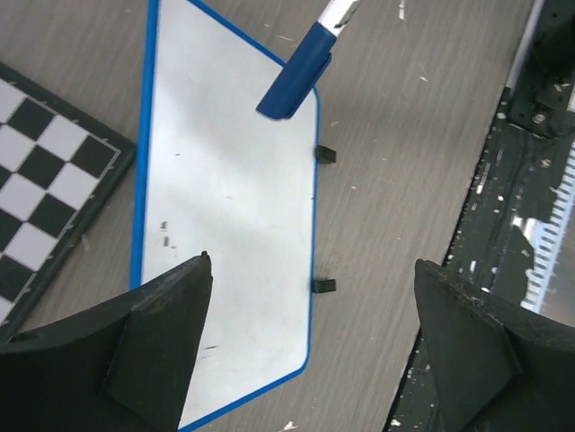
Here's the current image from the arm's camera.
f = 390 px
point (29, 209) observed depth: 15.8 inches.
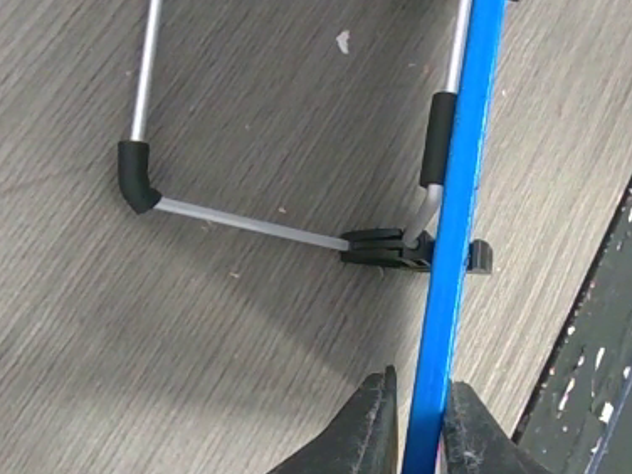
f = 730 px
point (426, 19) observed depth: 14.1 inches.
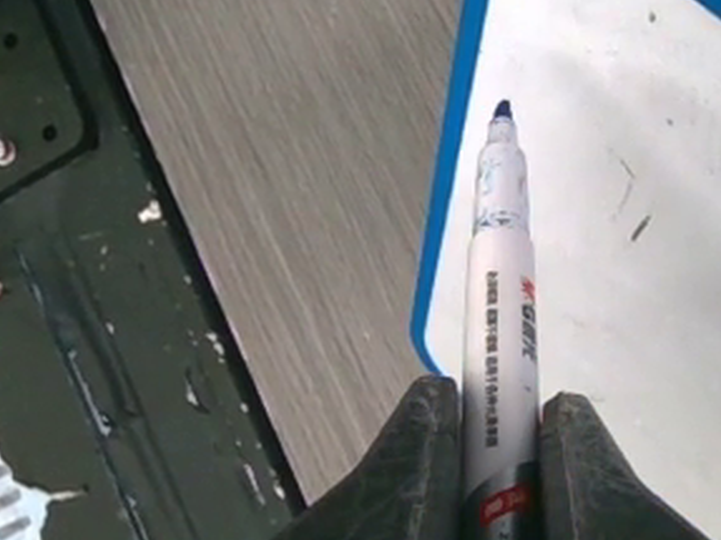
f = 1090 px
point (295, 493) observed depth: 15.8 inches.
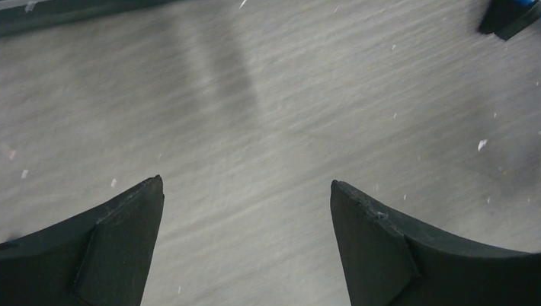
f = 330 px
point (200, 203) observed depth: 9.7 inches.
